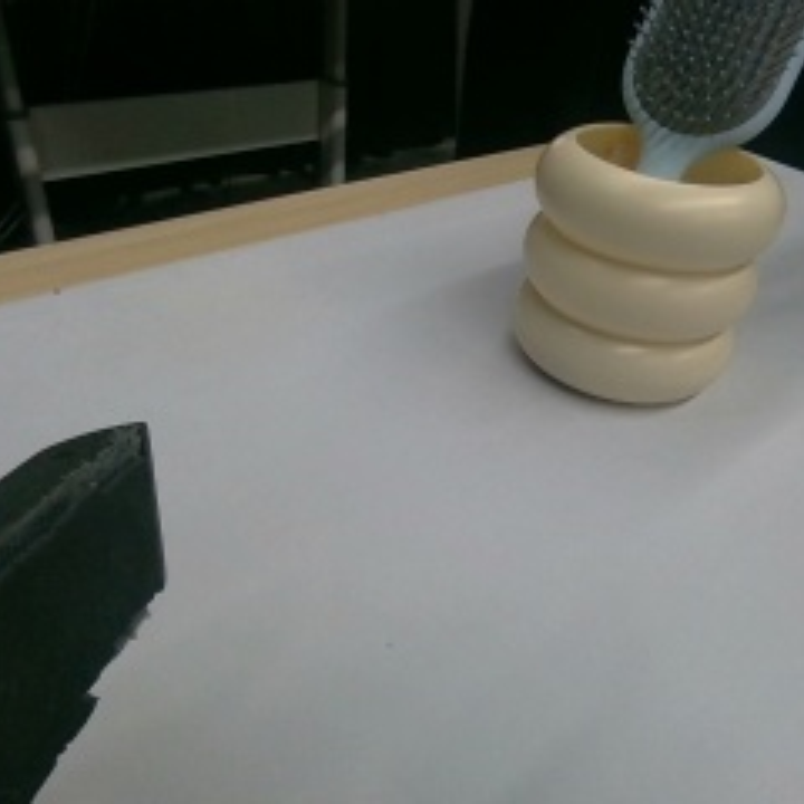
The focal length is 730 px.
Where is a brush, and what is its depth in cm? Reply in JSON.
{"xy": [718, 55], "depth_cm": 28.5}
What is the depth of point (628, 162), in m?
0.344
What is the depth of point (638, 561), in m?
0.254
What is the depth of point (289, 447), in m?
0.281
